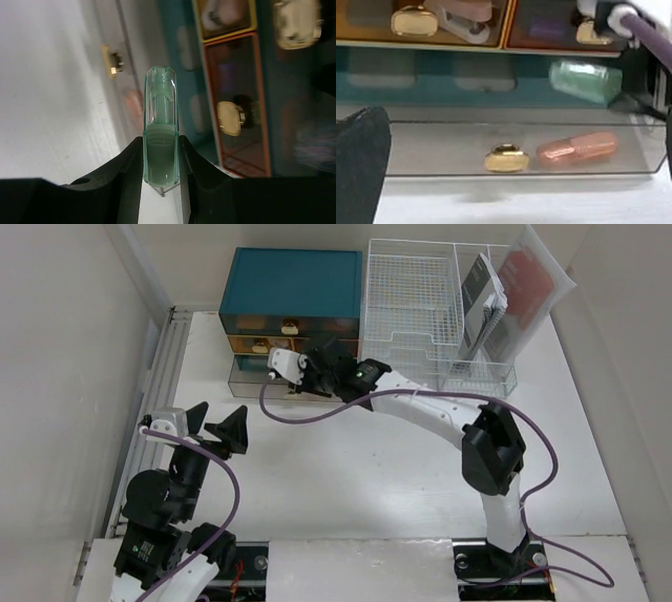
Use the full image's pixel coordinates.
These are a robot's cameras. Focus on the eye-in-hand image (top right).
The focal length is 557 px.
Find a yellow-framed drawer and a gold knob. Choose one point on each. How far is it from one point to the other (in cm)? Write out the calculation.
Yellow-framed drawer: pixel (372, 12), depth ~ 46.4 cm
Gold knob: pixel (505, 158), depth ~ 47.2 cm
Offset in the image plane ~ 16.6 cm
Depth offset = 47.2 - 46.4 = 0.8 cm
Distance = sqrt(offset in the image plane**2 + depth offset**2) = sqrt(16.6**2 + 0.8**2) = 16.6 cm
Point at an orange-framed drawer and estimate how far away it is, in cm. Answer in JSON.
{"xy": [542, 19], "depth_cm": 50.4}
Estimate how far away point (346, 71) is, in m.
0.569
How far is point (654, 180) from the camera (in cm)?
55.3
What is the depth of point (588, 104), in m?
0.604
